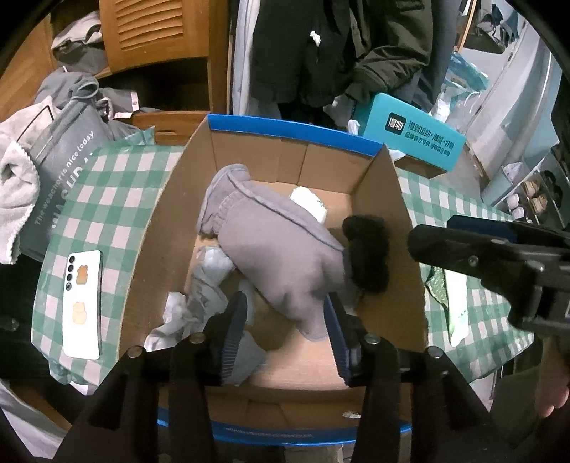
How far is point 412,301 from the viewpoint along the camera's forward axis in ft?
0.519

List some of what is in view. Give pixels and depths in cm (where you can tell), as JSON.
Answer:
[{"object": "teal box", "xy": [413, 137], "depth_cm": 45.4}, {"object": "white phone", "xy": [83, 305]}, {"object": "checked tablecloth", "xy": [107, 199], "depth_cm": 27.5}]

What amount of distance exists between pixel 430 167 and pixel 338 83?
36.9 centimetres

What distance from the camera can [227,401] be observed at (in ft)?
0.544

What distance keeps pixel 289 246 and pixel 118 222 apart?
0.269m

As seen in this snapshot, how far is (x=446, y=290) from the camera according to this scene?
0.880 feet

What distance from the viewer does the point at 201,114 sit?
60.7cm

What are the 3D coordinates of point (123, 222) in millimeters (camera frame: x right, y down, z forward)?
(-246, -27, 268)

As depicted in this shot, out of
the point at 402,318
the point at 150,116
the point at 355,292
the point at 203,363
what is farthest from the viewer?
the point at 150,116

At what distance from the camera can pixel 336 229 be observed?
0.980 ft

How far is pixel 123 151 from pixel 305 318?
418 mm

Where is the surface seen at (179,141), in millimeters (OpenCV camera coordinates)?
(-398, -376, 707)

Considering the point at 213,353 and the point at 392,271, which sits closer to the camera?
the point at 213,353

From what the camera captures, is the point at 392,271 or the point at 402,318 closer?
the point at 402,318

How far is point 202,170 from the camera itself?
24.9 cm

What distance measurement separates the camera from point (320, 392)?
0.201m

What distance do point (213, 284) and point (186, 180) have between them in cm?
11.2

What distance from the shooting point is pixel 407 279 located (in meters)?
0.171
